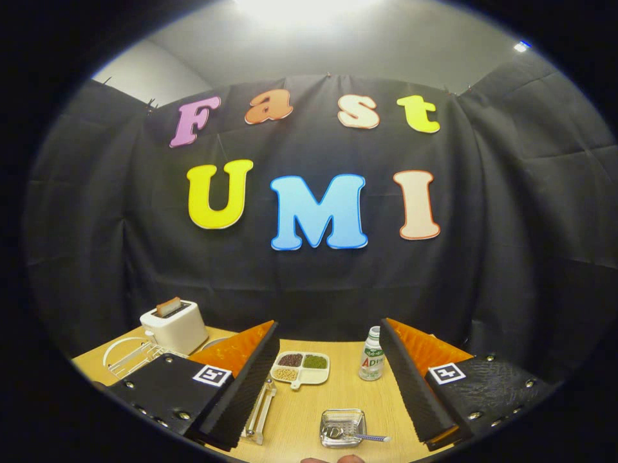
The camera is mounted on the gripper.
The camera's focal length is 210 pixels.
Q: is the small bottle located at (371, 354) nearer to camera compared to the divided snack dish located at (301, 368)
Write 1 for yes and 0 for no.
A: 1
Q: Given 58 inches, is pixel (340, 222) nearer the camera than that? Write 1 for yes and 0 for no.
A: 1
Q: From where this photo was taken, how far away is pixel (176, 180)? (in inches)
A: Its depth is about 31 inches.
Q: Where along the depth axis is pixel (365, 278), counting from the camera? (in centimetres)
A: 72 centimetres, roughly.
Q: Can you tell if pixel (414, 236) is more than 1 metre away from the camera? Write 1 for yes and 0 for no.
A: 0
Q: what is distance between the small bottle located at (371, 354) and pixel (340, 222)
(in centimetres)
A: Best guess: 50 centimetres.
